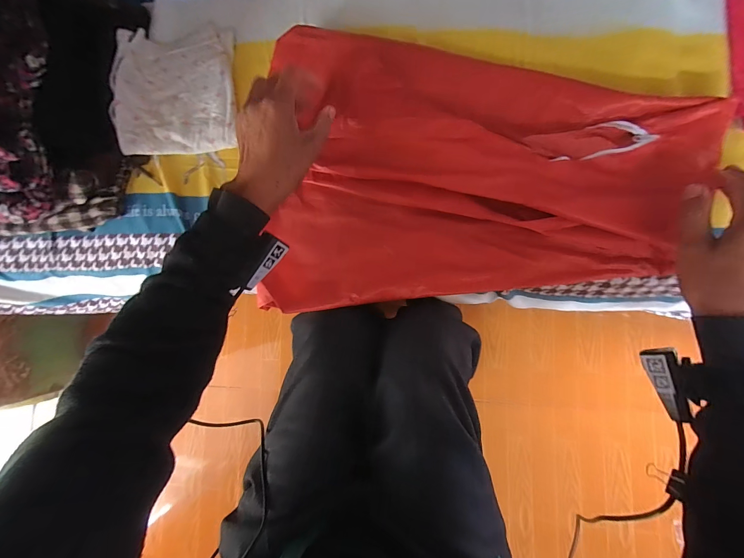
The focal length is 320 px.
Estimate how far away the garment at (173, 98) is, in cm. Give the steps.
Edges: (206, 26), (206, 153)
Physical size ≈ 17.4 cm
Apparent size = 153 - 26 = 127 px
Depth = focal length · physical size / apparent size = 320 · 17.4 / 127 = 43.8 cm
